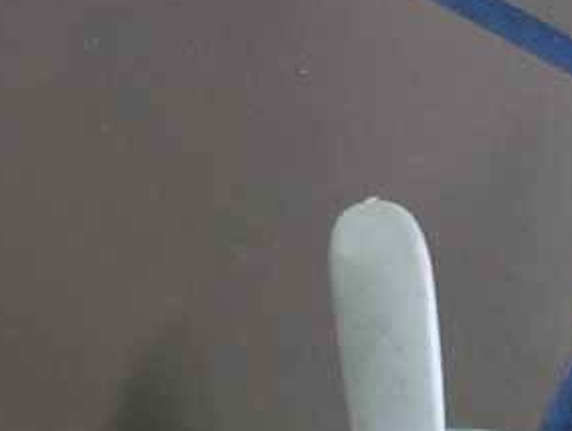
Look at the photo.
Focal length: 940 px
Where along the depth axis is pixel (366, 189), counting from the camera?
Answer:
23.6 cm.
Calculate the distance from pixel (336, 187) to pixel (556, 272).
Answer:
5.9 cm.
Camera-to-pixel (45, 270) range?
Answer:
23.1 cm.
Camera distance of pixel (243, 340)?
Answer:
22.8 cm.
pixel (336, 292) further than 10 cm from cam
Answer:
Yes.
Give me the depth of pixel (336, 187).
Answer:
23.6 cm.
